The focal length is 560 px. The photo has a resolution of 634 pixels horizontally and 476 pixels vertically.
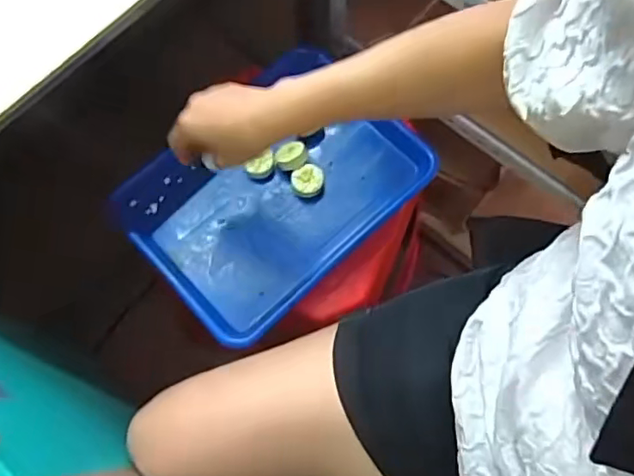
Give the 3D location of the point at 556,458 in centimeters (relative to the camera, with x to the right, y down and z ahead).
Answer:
(13.5, 12.4, 31.8)

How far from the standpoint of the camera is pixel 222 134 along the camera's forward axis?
48.7 centimetres

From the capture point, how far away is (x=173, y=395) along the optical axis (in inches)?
21.93

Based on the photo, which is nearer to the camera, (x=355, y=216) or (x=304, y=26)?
(x=355, y=216)

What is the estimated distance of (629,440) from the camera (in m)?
0.235

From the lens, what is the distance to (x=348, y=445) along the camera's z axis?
0.510m

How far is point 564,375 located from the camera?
0.325 metres

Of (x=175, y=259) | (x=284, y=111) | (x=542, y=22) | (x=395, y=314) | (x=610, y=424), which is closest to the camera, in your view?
(x=610, y=424)

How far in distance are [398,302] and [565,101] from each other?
0.304 metres

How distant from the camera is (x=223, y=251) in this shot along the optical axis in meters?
0.673

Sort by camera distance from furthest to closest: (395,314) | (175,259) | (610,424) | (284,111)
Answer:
(175,259)
(395,314)
(284,111)
(610,424)

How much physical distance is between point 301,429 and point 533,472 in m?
0.233

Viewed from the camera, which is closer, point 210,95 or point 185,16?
point 210,95

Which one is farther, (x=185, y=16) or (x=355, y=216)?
(x=185, y=16)

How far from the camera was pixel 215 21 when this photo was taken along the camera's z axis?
113.1 cm

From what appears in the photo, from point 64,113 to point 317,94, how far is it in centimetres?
51.9

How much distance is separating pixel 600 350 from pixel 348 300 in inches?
16.24

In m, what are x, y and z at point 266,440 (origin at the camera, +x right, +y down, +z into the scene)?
(-0.046, 0.186, 0.519)

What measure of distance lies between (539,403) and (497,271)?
0.701ft

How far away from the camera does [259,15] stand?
1.148m

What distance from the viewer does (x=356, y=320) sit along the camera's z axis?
540 mm

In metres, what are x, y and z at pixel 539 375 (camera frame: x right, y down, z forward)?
(0.134, 0.083, 0.340)

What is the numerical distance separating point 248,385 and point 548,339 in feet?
0.982
